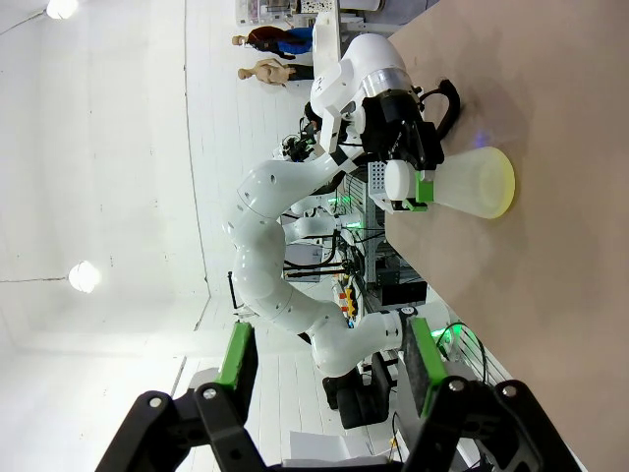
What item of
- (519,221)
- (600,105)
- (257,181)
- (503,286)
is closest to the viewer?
(600,105)

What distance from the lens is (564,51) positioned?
28.7 centimetres

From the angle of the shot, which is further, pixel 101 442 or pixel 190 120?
pixel 190 120

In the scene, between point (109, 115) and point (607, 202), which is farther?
point (109, 115)

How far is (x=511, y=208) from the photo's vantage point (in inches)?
17.59

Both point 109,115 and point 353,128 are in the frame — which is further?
point 109,115

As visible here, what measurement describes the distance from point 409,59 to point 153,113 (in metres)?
4.301

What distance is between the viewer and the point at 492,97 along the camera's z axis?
45.0cm

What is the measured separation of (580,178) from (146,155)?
15.830 ft

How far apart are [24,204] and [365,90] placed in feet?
18.511

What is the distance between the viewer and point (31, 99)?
365.1 cm

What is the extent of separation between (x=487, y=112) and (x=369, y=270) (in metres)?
1.610

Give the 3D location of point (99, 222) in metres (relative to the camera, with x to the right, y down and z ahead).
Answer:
(-3.083, -0.250, 4.405)

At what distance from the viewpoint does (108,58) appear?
3.766 meters

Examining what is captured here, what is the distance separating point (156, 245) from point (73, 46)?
10.451 ft

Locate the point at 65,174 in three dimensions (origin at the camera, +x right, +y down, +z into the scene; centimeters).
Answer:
(-356.9, -93.3, 410.6)

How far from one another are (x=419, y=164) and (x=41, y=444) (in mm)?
4150

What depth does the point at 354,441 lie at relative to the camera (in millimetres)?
1412

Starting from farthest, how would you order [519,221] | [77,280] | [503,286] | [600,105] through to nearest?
1. [77,280]
2. [503,286]
3. [519,221]
4. [600,105]

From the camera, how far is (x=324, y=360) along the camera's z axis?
2.794ft

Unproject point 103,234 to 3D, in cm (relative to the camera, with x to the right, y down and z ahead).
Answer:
(-304.7, -8.3, 446.2)

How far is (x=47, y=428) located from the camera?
2.597 meters

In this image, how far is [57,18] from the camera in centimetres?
324.9
